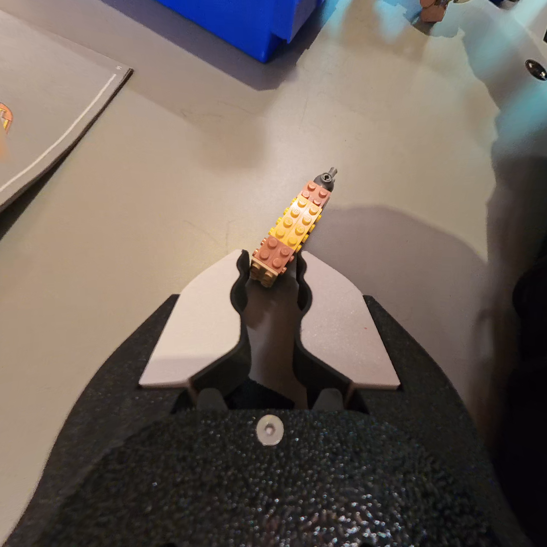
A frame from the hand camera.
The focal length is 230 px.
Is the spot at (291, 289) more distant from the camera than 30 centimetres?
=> no
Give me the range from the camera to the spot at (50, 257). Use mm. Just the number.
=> 128
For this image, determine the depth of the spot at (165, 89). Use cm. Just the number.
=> 17.2
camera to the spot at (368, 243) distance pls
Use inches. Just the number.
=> 6.9
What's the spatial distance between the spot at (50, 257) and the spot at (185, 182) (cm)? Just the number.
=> 8.8
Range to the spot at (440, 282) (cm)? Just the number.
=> 17.8
